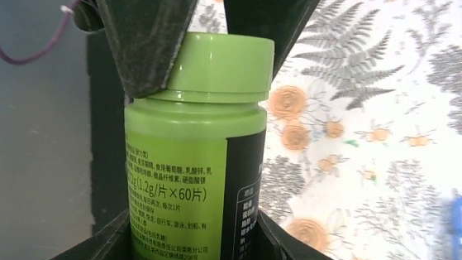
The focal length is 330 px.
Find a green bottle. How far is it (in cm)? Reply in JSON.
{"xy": [188, 220], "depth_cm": 10.2}
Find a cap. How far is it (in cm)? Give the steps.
Location: (218, 67)
Opposite edges: (210, 102), (214, 33)
Size in pixels = sqrt((214 - 210)^2 + (102 - 33)^2) = 69 px
True size ≈ 1.8 cm
Depth = focal length * true size / size in pixels = 330 * 1.8 / 69 = 8.6 cm
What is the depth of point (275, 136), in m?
0.349
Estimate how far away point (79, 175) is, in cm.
41.0
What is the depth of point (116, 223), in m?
0.122
